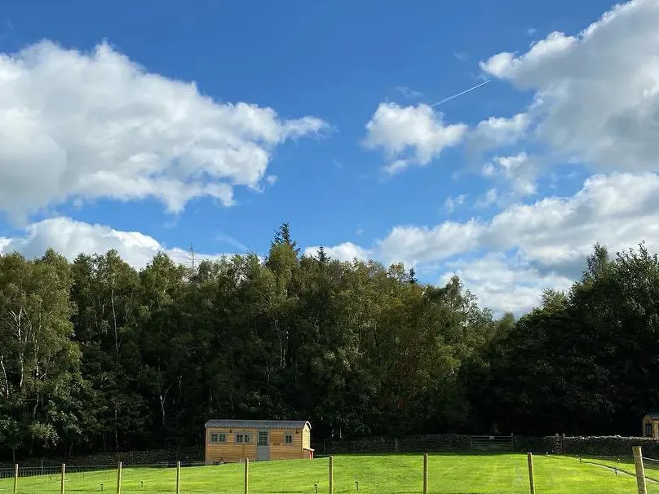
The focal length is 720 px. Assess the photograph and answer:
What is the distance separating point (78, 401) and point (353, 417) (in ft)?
68.4

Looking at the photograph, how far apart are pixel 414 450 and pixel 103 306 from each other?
2823cm

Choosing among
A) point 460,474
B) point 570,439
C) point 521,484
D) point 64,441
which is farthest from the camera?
point 64,441

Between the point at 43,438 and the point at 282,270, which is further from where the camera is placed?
the point at 282,270

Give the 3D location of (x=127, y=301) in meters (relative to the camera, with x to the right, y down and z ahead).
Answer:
(-17.15, 4.65, 59.79)

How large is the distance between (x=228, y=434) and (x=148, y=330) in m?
15.5

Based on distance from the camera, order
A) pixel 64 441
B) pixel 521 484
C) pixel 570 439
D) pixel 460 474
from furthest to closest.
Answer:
pixel 64 441
pixel 570 439
pixel 460 474
pixel 521 484

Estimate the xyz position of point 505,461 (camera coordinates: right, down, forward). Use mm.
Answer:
(9012, 11135, 37340)

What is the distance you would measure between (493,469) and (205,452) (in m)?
23.1

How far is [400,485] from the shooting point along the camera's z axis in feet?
80.6

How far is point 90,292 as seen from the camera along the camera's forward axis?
5921 cm

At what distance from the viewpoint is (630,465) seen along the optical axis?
1271 inches

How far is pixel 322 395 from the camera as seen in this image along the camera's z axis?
5558 cm

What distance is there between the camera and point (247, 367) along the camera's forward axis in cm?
5648

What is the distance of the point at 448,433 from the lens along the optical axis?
57.2m

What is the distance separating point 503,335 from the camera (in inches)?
2545

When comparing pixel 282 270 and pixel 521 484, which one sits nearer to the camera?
pixel 521 484

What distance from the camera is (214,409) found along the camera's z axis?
5712cm

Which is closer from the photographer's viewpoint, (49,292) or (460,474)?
(460,474)

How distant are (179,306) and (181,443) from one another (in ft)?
36.1

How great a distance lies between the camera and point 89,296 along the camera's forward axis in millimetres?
59159

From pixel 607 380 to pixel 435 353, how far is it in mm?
12124

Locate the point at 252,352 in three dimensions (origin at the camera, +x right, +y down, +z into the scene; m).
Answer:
(-6.11, 8.39, 56.05)
